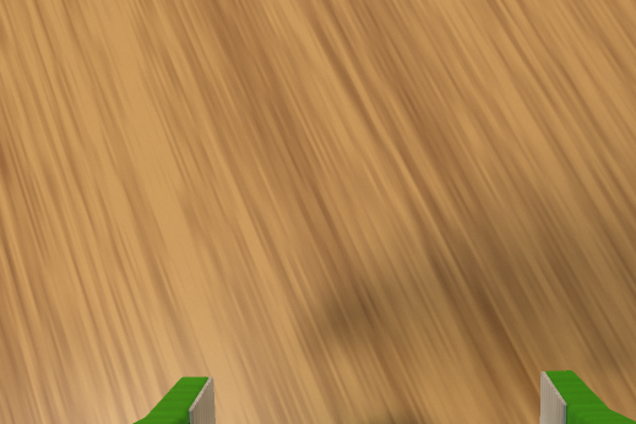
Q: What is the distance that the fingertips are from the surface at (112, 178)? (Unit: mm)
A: 157
